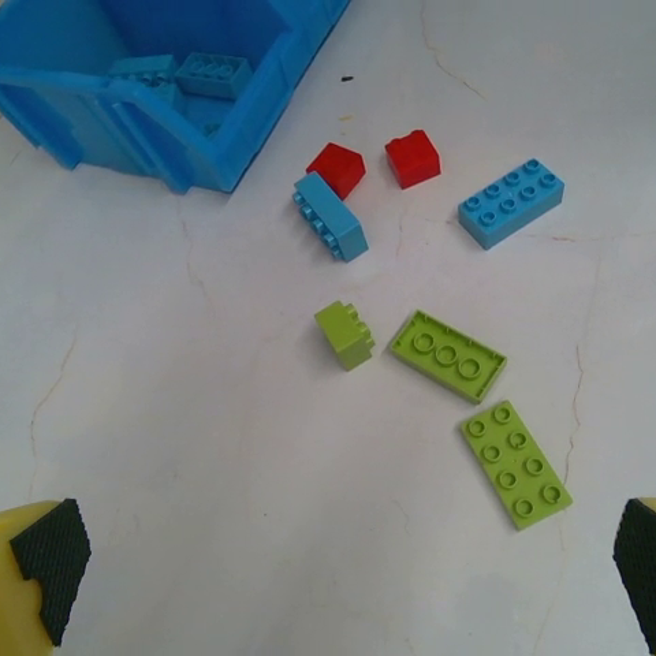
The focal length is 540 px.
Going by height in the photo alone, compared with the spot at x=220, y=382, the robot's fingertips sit lower.
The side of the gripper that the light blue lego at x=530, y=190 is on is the right.
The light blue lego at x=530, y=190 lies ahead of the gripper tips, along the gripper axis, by 0.289 m.
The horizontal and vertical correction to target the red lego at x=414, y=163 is 0.051 m right and 0.011 m up.
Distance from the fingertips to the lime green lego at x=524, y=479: 0.220 m.
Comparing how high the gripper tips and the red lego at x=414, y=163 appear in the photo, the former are lower.
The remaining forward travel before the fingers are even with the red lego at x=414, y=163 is 0.330 m.
